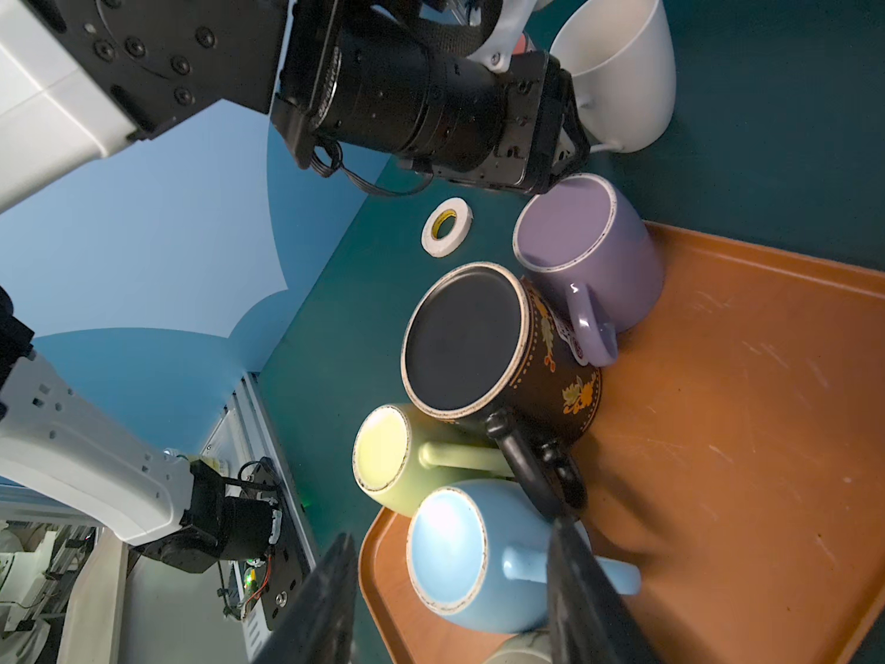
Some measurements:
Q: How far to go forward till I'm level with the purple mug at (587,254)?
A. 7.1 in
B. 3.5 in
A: A
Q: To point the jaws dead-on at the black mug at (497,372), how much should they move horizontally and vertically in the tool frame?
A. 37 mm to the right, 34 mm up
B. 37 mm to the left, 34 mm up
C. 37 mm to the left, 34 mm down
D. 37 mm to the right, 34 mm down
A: D
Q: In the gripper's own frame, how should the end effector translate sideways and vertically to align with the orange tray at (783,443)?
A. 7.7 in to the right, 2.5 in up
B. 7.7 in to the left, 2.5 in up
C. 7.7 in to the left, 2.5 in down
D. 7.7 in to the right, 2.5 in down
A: D
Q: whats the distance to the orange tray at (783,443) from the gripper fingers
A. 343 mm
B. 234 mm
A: B
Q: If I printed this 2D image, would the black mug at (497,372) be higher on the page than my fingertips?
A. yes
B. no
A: A
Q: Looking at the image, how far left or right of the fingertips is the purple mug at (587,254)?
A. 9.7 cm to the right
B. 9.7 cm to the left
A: A
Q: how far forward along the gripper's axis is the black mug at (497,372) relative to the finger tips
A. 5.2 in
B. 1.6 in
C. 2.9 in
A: A
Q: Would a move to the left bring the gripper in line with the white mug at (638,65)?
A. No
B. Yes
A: A
